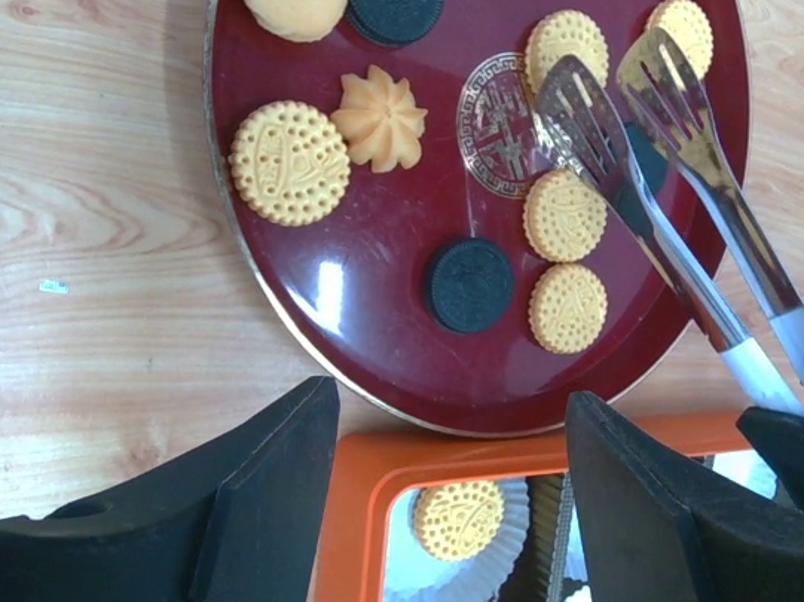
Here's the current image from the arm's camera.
- To back off from the golden cookie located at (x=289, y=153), should the gripper head left or right in the camera's view?
- right
- If the gripper swept sideways toward the golden cookie, which of its sides, right or left, would the gripper reach last, as seen from the camera?
- left
